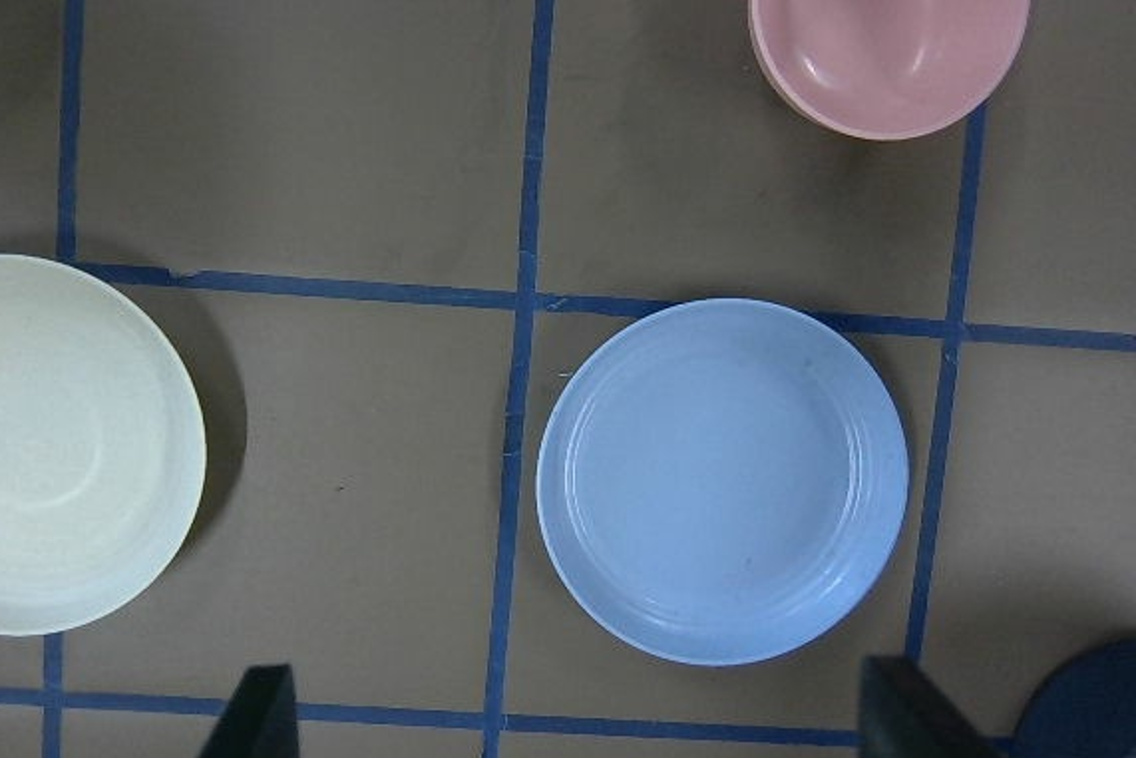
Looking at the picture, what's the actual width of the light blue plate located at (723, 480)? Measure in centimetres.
The light blue plate located at (723, 480): about 20.1 centimetres.
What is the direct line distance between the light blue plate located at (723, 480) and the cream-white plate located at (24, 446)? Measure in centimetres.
38.0 centimetres or so.
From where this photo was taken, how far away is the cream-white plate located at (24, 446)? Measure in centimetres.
Estimated at 49.5 centimetres.
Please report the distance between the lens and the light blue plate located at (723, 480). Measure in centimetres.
Close to 51.5 centimetres.
